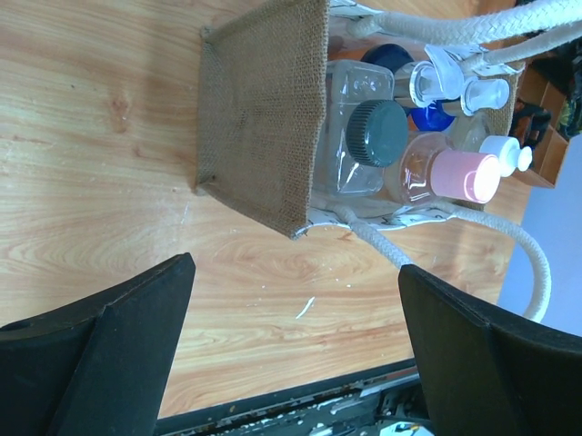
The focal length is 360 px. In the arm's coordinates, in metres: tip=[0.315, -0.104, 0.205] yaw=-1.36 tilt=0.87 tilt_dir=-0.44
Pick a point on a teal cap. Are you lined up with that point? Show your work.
Teal cap: at (376, 132)
Spot straight below the gripper: (164, 200)
Gap right in the image ≈ 0.060 m
Gap up in the image ≈ 0.057 m
Image right, in the arm's axes = (cos(yaw), sin(yaw)) = (cos(-1.36), sin(-1.36)) = (0.209, -0.978)
Image up, in the arm's axes = (-sin(yaw), cos(yaw)) = (0.978, 0.209)
Move = gap right * image right + gap up * image up = 0.060 * (0.209, -0.978) + 0.057 * (0.978, 0.209) = (0.068, -0.047) m
New position = tip + move = (0.315, -0.104) + (0.068, -0.047) = (0.383, -0.151) m
Length of the move = sqrt(0.068^2 + (-0.047)^2) = 0.083 m
Lined up (within 0.02 m)? 0.083 >= 0.02, so no
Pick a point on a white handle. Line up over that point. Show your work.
White handle: at (360, 227)
Spot straight below the gripper: (164, 200)
Gap right in the image ≈ 0.075 m
Gap up in the image ≈ -0.001 m
Image right, in the arm's axes = (cos(yaw), sin(yaw)) = (cos(-1.36), sin(-1.36)) = (0.209, -0.978)
Image up, in the arm's axes = (-sin(yaw), cos(yaw)) = (0.978, 0.209)
Move = gap right * image right + gap up * image up = 0.075 * (0.209, -0.978) + (-0.001) * (0.978, 0.209) = (0.015, -0.074) m
New position = tip + move = (0.315, -0.104) + (0.015, -0.074) = (0.330, -0.178) m
Length of the move = sqrt(0.015^2 + (-0.074)^2) = 0.076 m
Lined up before moving (within 0.02 m)? 0.076 >= 0.02, so no
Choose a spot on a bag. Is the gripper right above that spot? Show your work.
Bag: at (261, 97)
Spot straight below the gripper: (164, 200)
Gap right in the image ≈ 0.040 m
Gap up in the image ≈ 0.078 m
Image right, in the arm's axes = (cos(yaw), sin(yaw)) = (cos(-1.36), sin(-1.36)) = (0.209, -0.978)
Image up, in the arm's axes = (-sin(yaw), cos(yaw)) = (0.978, 0.209)
Move = gap right * image right + gap up * image up = 0.040 * (0.209, -0.978) + 0.078 * (0.978, 0.209) = (0.085, -0.023) m
New position = tip + move = (0.315, -0.104) + (0.085, -0.023) = (0.400, -0.127) m
Length of the move = sqrt(0.085^2 + (-0.023)^2) = 0.088 m
Lined up (within 0.02 m)? 0.088 >= 0.02, so no
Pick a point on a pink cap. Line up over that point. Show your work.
Pink cap: at (461, 174)
Spot straight below the gripper: (164, 200)
Gap right in the image ≈ 0.122 m
Gap up in the image ≈ 0.033 m
Image right, in the arm's axes = (cos(yaw), sin(yaw)) = (cos(-1.36), sin(-1.36)) = (0.209, -0.978)
Image up, in the arm's axes = (-sin(yaw), cos(yaw)) = (0.978, 0.209)
Move = gap right * image right + gap up * image up = 0.122 * (0.209, -0.978) + 0.033 * (0.978, 0.209) = (0.058, -0.112) m
New position = tip + move = (0.315, -0.104) + (0.058, -0.112) = (0.373, -0.216) m
Length of the move = sqrt(0.058^2 + (-0.112)^2) = 0.126 m
Lined up before moving (within 0.02 m)? 0.126 >= 0.02, so no
